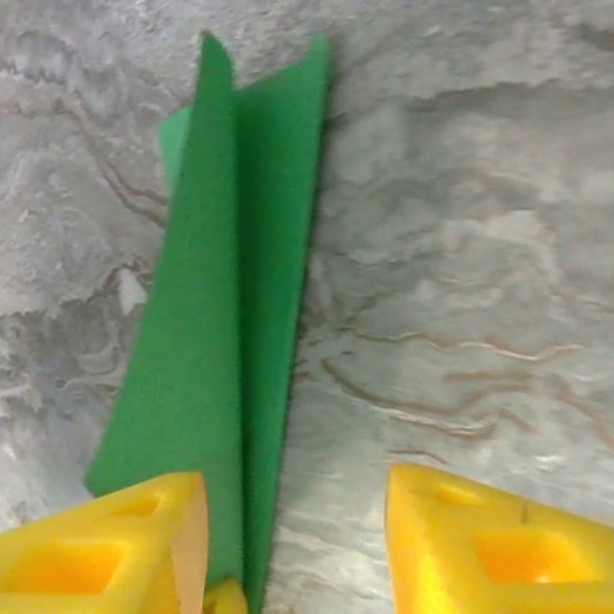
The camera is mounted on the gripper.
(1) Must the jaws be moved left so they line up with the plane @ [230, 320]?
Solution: Yes.
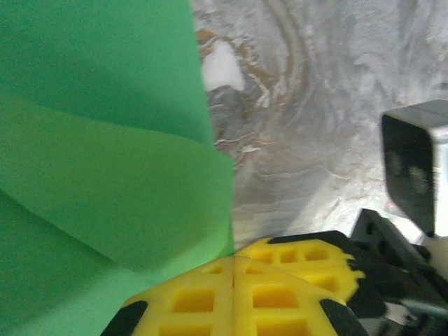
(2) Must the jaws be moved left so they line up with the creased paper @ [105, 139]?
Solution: Yes.
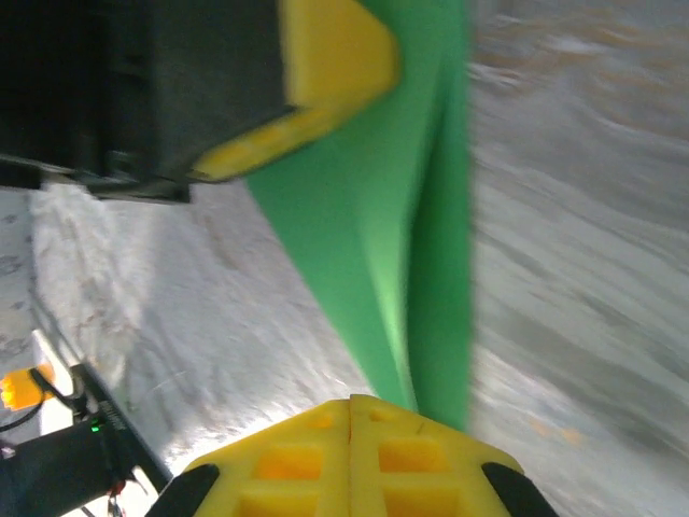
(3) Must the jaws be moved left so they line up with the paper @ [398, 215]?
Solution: No.
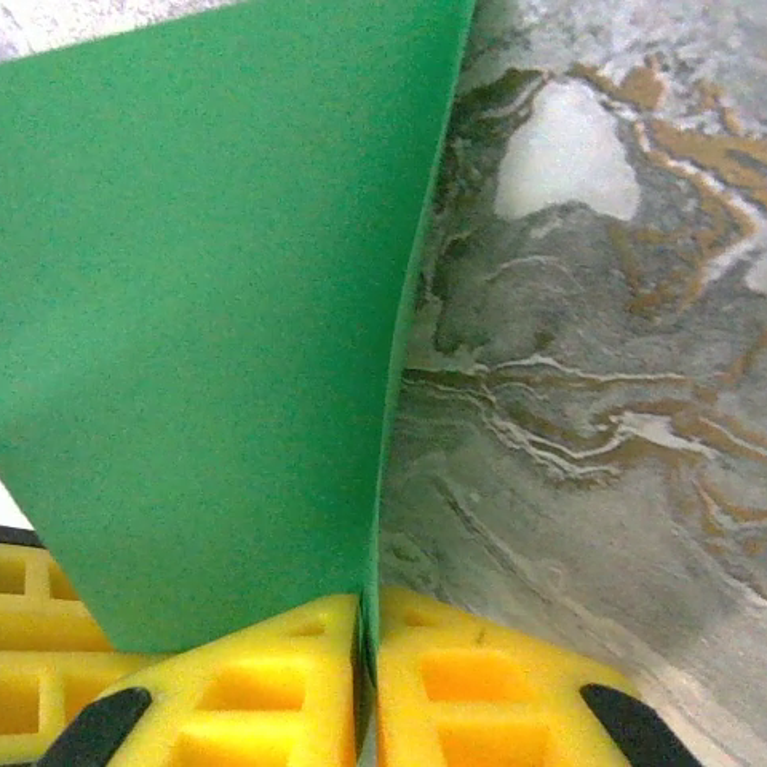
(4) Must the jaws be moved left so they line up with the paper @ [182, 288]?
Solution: Yes.
